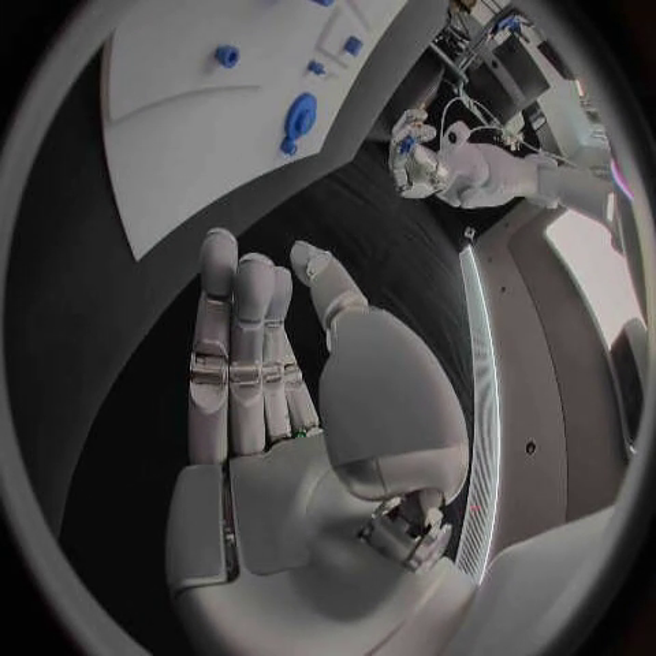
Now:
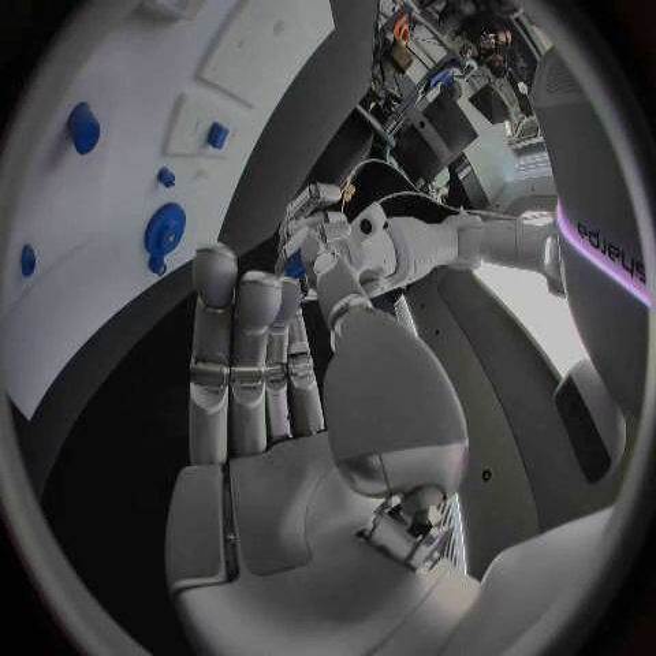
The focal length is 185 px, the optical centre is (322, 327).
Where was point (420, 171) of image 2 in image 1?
[495, 111]
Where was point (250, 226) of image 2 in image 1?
[343, 141]
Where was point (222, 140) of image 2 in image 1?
[358, 50]
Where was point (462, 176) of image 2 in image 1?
[536, 127]
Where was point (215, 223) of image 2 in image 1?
[326, 127]
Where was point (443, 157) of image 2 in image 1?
[517, 101]
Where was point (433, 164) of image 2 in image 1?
[508, 107]
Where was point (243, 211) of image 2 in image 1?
[343, 123]
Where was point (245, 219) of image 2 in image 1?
[342, 132]
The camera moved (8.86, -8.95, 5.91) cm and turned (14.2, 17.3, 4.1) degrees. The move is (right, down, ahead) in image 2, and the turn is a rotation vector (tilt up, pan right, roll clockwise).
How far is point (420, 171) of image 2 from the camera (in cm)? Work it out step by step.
Match in image 1: (495, 111)
Lens distortion: too large to triangulate
Estimated depth ≈ 92.7 cm
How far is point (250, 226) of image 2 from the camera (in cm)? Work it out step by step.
Match in image 1: (343, 141)
Lens distortion: too large to triangulate
Estimated depth ≈ 46.6 cm
